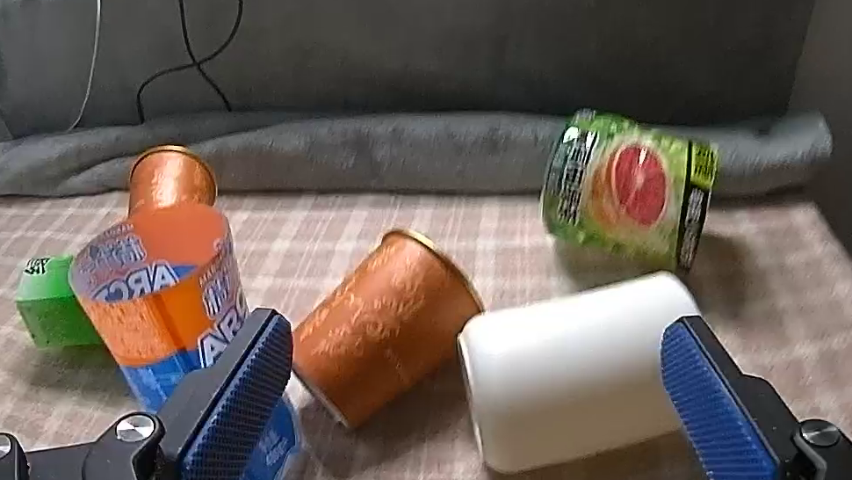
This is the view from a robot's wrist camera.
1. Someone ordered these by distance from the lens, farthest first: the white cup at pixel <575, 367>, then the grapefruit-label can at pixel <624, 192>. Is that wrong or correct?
wrong
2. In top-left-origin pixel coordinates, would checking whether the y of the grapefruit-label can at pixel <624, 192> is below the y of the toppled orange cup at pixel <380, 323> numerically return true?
yes
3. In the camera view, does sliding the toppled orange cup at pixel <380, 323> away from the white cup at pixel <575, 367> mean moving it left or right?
left
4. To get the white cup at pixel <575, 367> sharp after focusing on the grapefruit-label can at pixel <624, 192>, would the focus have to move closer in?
yes
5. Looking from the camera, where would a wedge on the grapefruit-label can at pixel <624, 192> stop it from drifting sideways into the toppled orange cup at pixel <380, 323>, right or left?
left
